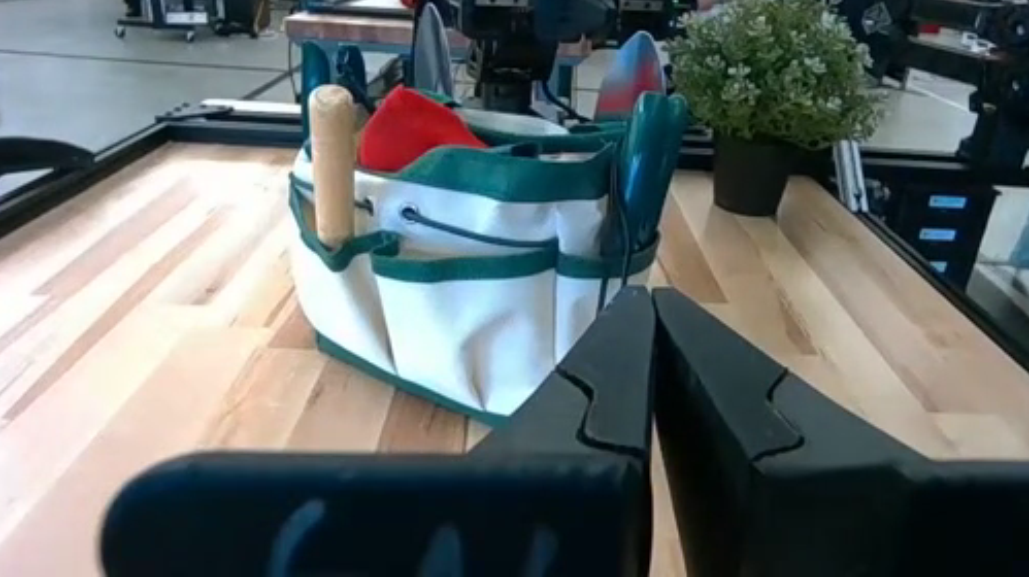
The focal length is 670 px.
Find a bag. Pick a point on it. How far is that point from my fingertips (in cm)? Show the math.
Where the fingertips would meet: at (649, 328), depth ≈ 11.0 cm
Bag: at (456, 297), depth ≈ 30.4 cm
Forward = object depth - fingertip depth = 30.4 - 11.0 = 19.4 cm
Right of the fingertips ≈ -7.0 cm
Down from the fingertips ≈ 2.0 cm
Straight-line distance = sqrt(forward^2 + right^2 + down^2) = sqrt(19.4^2 + (-7.0)^2 + 2.0^2) = 20.7 cm
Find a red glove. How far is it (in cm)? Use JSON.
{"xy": [411, 124], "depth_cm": 34.3}
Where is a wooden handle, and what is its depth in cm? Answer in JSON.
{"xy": [328, 102], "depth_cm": 26.4}
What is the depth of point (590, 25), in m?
0.53
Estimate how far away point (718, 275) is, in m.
0.54
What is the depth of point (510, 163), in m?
0.30
